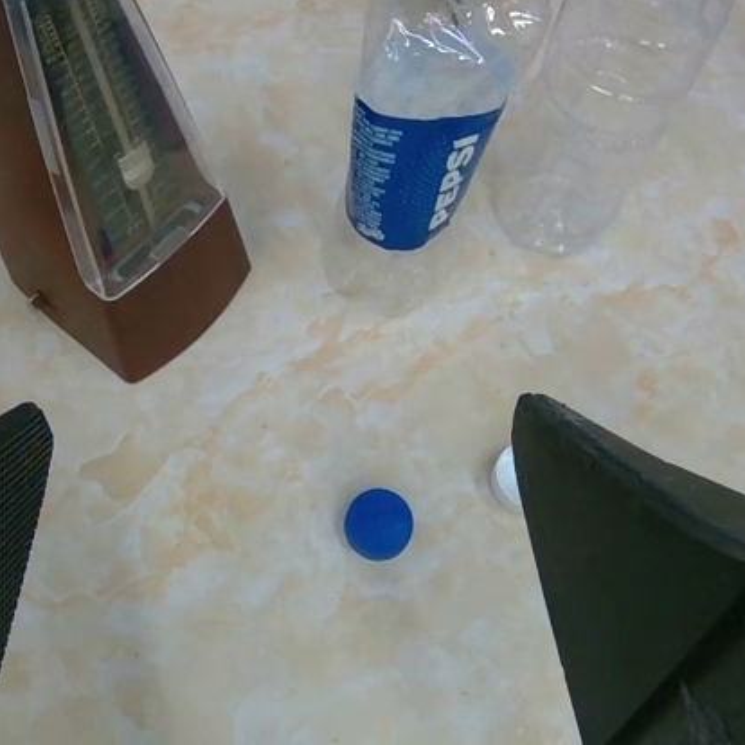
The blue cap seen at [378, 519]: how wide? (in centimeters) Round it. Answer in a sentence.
From the image, the width of the blue cap seen at [378, 519] is estimated at 3 cm.
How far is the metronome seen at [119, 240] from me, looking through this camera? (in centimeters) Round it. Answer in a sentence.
The estimated depth of the metronome seen at [119, 240] from the camera is 32 cm.
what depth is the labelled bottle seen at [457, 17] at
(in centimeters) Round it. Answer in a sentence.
From the viewpoint of this photo, the labelled bottle seen at [457, 17] is 26 cm away.
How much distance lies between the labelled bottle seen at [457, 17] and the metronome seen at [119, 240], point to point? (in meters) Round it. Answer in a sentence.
The straight-line distance between the labelled bottle seen at [457, 17] and the metronome seen at [119, 240] is 0.16 m.
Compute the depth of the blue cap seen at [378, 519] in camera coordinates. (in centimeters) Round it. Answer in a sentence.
Relative to the camera, the blue cap seen at [378, 519] sits at a depth of 34 cm.
